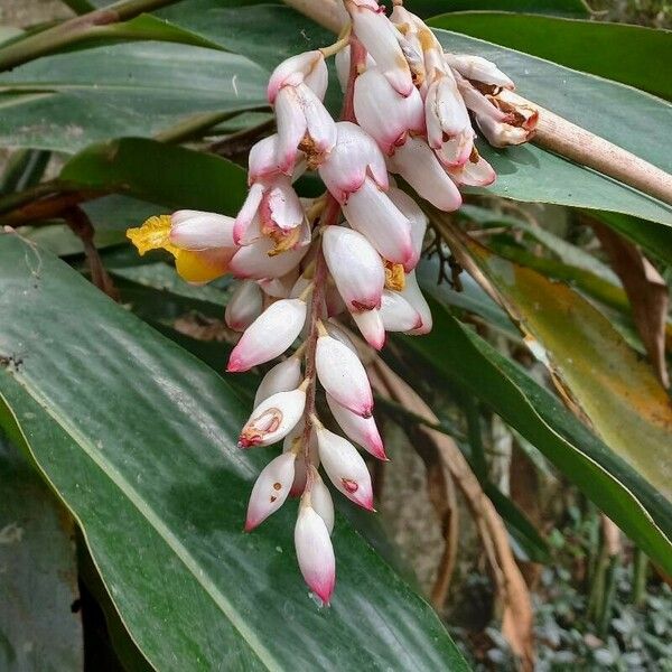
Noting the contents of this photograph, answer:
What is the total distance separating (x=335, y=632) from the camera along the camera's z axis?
32 cm

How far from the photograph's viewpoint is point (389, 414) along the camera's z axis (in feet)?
3.33

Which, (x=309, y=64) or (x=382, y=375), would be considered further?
(x=382, y=375)

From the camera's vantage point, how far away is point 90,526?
11.6 inches

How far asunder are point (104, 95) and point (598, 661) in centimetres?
133

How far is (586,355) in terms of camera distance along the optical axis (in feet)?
1.74

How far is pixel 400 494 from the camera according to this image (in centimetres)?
164

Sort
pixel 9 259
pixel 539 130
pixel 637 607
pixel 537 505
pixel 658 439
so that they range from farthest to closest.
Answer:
pixel 537 505
pixel 637 607
pixel 658 439
pixel 9 259
pixel 539 130

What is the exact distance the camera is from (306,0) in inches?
15.5

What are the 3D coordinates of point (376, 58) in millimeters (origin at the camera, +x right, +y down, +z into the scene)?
(15, -103, 291)

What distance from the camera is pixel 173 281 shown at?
3.29ft

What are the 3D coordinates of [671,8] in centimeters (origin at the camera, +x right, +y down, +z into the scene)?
(67, -65, 157)

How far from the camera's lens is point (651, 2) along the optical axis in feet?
5.33

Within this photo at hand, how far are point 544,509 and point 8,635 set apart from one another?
1.76m

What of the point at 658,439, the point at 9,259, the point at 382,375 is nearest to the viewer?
the point at 9,259

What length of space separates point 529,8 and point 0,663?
1.59 feet

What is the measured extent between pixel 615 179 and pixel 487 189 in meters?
0.06

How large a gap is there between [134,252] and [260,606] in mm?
521

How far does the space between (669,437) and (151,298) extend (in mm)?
499

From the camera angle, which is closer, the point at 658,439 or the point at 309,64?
the point at 309,64

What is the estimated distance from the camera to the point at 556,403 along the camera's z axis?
519 mm

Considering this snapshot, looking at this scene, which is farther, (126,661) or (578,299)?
(578,299)

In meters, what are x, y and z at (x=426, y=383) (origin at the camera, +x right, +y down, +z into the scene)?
(0.14, 0.07, 1.18)
